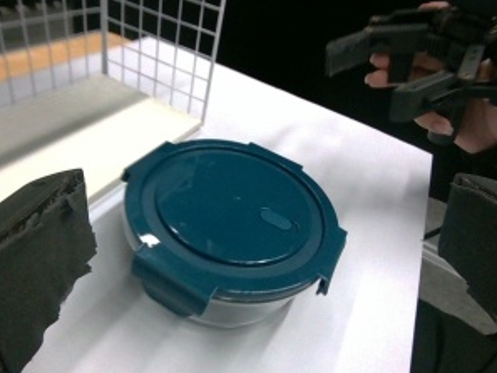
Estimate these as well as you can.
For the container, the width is 14 cm.
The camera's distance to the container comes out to 24 cm.
